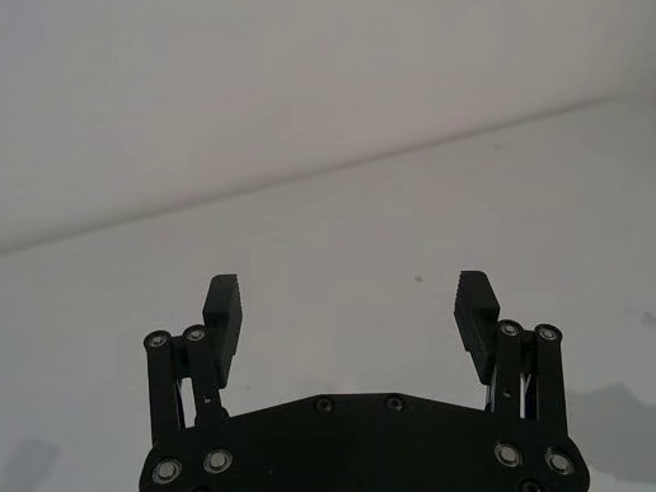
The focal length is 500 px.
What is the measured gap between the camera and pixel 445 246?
46.2 cm

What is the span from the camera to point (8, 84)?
0.362 meters

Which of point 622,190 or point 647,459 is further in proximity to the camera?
point 622,190

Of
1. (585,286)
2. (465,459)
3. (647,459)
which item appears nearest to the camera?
(465,459)

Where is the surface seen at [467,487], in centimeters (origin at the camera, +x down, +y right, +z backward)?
(5.2, 3.0, -10.9)

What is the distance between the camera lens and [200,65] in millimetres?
423

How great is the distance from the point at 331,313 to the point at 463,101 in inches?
14.05

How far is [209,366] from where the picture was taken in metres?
0.148

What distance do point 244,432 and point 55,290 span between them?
34.3cm

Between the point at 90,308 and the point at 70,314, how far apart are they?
0.015 meters

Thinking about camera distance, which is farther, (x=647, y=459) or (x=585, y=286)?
(x=585, y=286)

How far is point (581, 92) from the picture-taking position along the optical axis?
2.389 feet

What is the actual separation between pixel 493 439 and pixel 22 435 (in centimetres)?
30.4

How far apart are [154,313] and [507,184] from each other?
387 millimetres

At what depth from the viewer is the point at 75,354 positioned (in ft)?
1.167

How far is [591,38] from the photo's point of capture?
2.176 ft

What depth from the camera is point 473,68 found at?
58.4 cm

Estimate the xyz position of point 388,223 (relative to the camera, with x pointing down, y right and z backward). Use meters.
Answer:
(-0.022, 0.059, -0.485)

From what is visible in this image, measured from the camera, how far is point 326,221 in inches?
18.96

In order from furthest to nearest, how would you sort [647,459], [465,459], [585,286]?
[585,286]
[647,459]
[465,459]

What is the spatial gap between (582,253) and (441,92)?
0.246 m

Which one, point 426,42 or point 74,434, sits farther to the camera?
point 426,42

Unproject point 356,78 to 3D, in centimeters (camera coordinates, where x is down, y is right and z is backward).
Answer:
(-17.3, 2.9, -51.0)
